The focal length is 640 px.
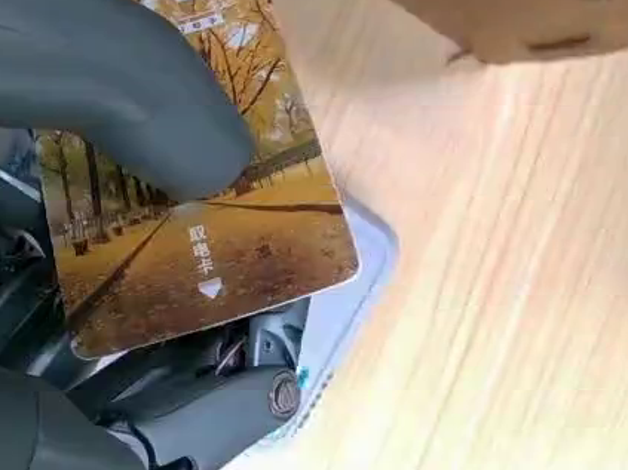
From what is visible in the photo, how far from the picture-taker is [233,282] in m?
0.120

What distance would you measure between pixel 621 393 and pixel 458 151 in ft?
0.497

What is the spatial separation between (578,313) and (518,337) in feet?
0.108

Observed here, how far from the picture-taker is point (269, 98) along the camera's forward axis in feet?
0.419

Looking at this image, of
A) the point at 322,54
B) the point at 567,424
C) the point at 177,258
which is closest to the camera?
the point at 177,258

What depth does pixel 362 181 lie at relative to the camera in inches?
9.17

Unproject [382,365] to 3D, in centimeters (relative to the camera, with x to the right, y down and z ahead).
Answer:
(2.5, 5.0, 24.9)

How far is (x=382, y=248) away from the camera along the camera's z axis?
0.738 ft

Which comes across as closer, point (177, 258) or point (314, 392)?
point (177, 258)

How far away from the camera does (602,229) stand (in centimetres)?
28.8

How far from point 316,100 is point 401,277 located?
0.074 m

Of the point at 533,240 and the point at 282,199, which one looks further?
the point at 533,240

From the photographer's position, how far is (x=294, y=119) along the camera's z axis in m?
0.127

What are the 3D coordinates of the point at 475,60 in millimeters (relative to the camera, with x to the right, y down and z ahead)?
(58, -64, 245)

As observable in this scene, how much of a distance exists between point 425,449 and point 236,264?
177mm

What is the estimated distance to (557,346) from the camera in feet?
0.948

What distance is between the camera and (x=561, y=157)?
27.1 cm

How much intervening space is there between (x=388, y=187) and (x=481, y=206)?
43mm

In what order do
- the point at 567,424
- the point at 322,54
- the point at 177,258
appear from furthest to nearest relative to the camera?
the point at 567,424 → the point at 322,54 → the point at 177,258

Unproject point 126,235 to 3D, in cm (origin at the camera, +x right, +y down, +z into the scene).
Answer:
(-3.6, 0.0, 12.2)

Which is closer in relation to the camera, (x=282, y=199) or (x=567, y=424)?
(x=282, y=199)

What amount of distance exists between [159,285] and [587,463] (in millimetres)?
265

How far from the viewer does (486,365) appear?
273 mm
